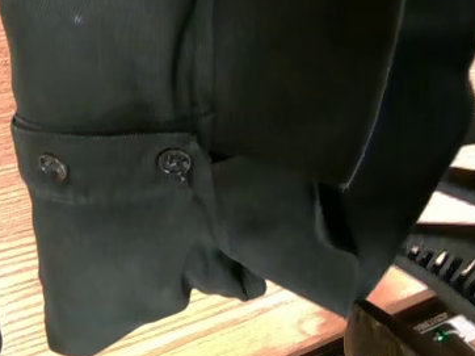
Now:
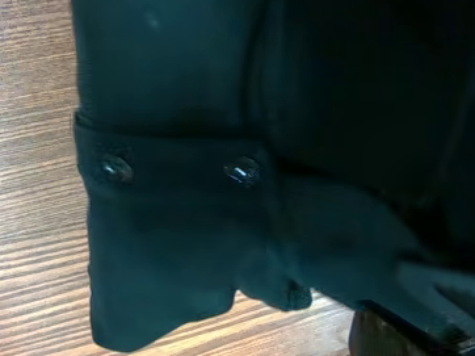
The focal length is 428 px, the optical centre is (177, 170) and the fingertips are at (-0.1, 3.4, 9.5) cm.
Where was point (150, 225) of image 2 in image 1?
[92, 223]
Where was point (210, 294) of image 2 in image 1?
[160, 292]
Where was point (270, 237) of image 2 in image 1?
[210, 229]
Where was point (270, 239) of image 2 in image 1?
[210, 232]
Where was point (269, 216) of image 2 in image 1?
[206, 208]
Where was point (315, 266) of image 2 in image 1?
[255, 255]
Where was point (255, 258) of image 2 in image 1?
[200, 252]
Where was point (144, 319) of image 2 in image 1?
[99, 323]
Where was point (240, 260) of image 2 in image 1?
[186, 255]
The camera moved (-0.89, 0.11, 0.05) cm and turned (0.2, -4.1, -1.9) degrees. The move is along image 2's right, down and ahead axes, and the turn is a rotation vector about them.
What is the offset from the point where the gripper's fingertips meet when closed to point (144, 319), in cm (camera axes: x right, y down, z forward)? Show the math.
Same point in image 1: (99, 323)
Lens distortion: small
Without the rotation = (99, 323) rotated by (-0.2, 4.1, 1.9) degrees = (125, 321)
Parallax in x = 125 − 144 = -19 px
Pixels from centre = 125 − 177 = -52 px
Depth = (focal length × move right − pixels from centre × move ahead) ÷ parallax = (428 × (-0.89) − (-52) × 0.05) ÷ (-19) = (-380.92 − (-2.6)) ÷ (-19) = -378.32 ÷ (-19) = 19.9 cm
Right of the camera = (x − centre x) × depth ÷ focal length = (144 − 177) × 19.9 ÷ 428 = -1.5 cm
Down from the camera = (y − centre y) × depth ÷ focal length = (319 − 170) × 19.9 ÷ 428 = 6.9 cm
From the fingertips = (right, down, depth) − fingertips = (-1.5, 6.9, 19.9) − (-0.1, 3.4, 9.5) = (-1.4, 3.5, 10.4) cm
Would the fingertips close on that exact spot? no
